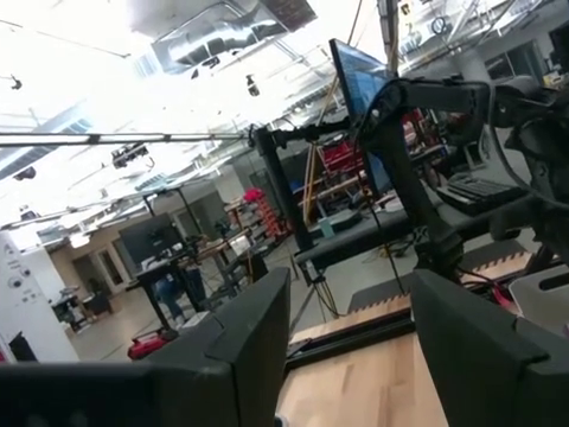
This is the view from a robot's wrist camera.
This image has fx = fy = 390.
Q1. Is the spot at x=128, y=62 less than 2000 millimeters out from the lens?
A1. No

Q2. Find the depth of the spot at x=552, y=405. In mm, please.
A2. 49

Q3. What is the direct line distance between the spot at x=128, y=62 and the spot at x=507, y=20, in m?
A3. 4.438

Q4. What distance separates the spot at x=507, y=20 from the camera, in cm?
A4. 449.0

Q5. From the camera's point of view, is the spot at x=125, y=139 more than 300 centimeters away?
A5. Yes

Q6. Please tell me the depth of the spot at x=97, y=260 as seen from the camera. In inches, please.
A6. 203.3

